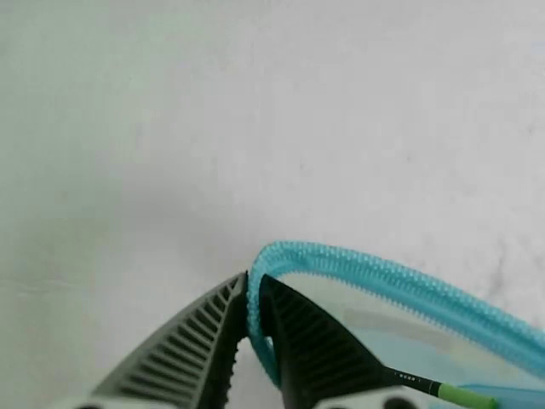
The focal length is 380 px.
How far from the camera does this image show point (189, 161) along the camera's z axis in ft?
0.963

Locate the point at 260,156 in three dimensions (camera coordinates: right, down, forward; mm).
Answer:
(-9, -38, 290)

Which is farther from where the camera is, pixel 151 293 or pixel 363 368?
pixel 151 293

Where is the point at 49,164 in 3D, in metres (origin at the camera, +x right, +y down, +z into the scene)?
(-0.174, -0.034, 0.302)

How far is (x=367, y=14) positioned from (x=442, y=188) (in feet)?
0.472

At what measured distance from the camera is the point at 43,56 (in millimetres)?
313

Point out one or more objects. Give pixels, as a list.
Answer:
- thin pen (438,391)

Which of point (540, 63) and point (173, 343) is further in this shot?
point (540, 63)

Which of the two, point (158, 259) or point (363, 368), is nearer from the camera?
point (363, 368)

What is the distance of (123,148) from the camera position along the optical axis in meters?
0.298

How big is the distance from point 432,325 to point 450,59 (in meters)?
0.193

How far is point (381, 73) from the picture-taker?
0.290 meters

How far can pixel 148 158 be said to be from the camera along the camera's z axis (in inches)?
11.66

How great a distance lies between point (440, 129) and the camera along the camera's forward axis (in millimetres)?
283

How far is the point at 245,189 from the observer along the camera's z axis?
0.288m

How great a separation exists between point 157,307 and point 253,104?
0.552ft

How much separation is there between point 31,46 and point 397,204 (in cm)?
31.8

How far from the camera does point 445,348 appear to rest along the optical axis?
0.240 metres
